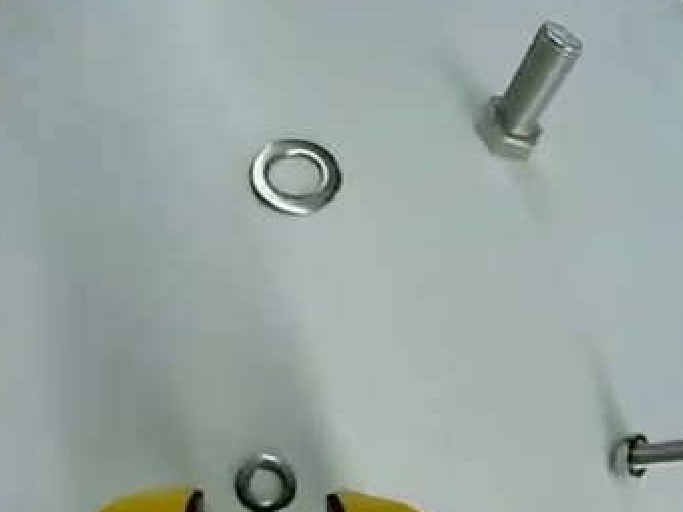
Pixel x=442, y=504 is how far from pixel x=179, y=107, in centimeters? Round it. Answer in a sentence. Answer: A straight line from pixel x=179, y=107 to pixel x=442, y=504 would be 19 centimeters long.
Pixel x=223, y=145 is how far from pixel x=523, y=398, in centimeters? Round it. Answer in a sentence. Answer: A straight line from pixel x=523, y=398 to pixel x=223, y=145 would be 15 centimeters long.
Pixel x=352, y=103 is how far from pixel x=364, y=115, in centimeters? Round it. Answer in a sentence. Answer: A straight line from pixel x=364, y=115 to pixel x=352, y=103 would be 1 centimeter long.
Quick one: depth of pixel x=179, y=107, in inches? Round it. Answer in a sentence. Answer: Measured from the camera, pixel x=179, y=107 is 7 inches away.
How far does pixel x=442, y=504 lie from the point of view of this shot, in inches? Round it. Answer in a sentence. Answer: Pixel x=442, y=504 has a depth from the camera of 5 inches.
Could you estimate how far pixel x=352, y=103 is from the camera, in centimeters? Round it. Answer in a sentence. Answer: The depth of pixel x=352, y=103 is 19 centimeters.
